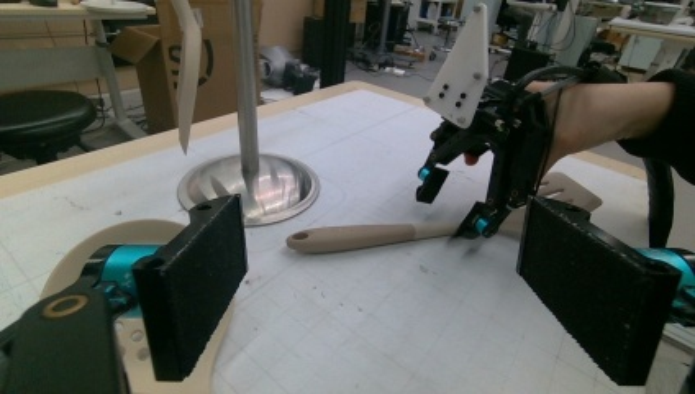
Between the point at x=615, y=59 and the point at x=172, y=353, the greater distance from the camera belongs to the point at x=615, y=59.
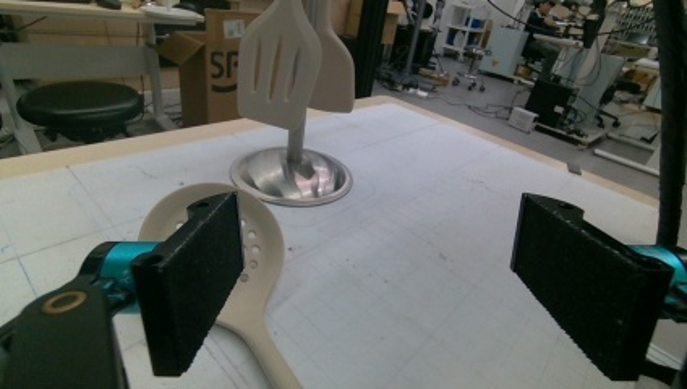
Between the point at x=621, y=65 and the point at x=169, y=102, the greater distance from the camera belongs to the point at x=621, y=65.
